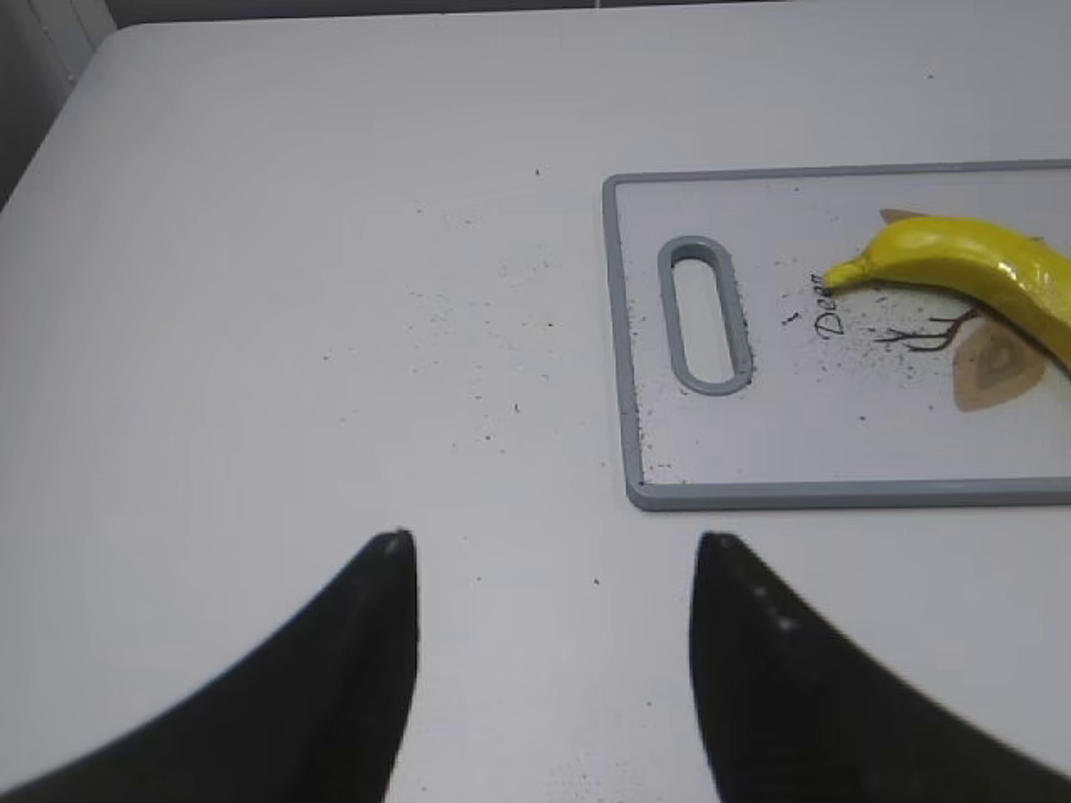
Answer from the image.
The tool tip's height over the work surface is 0.212 m.
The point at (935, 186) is 0.000 m above the work surface.
